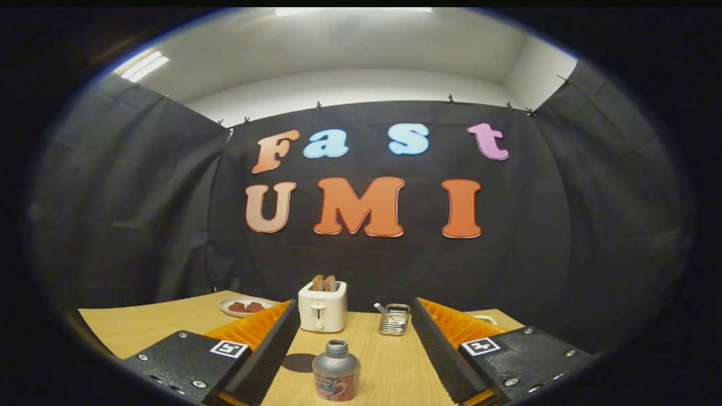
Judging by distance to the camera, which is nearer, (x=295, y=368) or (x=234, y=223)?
(x=295, y=368)

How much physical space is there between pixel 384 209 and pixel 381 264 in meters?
0.265

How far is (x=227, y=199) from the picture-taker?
43.37 inches

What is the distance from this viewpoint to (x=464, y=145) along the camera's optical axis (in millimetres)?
944

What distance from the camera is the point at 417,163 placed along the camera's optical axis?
0.959 meters

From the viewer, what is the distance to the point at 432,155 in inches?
37.66

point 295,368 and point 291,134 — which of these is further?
point 291,134

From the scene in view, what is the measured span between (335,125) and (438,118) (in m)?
0.514

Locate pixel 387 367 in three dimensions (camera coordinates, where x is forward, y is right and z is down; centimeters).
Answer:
(37.0, 6.8, 42.0)

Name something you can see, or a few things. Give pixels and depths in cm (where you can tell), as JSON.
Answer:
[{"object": "small shiny metal wire basket", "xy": [394, 319]}, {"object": "boxy white two-slot toaster", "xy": [322, 305], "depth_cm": 53.8}, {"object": "shallow round white plate", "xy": [243, 306], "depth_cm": 68.9}]

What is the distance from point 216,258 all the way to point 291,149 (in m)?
0.801

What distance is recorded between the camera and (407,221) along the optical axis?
2.979 feet

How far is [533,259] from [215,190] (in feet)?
5.646

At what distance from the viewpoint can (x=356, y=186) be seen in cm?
98.1

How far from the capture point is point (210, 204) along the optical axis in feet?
3.581

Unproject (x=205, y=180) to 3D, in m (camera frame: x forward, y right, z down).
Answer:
(1.082, -0.901, -0.177)

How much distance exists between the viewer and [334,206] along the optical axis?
3.217 ft

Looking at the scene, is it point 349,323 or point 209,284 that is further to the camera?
point 209,284
